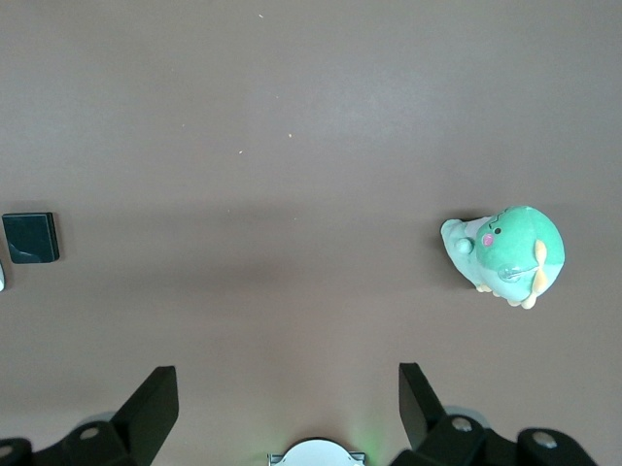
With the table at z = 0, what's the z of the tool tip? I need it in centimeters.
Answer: The drop is 46.7 centimetres.
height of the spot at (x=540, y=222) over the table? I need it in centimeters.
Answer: It's 16.5 centimetres up.
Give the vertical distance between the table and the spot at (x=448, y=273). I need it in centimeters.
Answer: Its height is 0.0 centimetres.
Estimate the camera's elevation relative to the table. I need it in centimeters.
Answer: The camera is at 61.4 centimetres.
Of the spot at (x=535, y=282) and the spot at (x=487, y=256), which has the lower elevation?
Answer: It's the spot at (x=487, y=256).
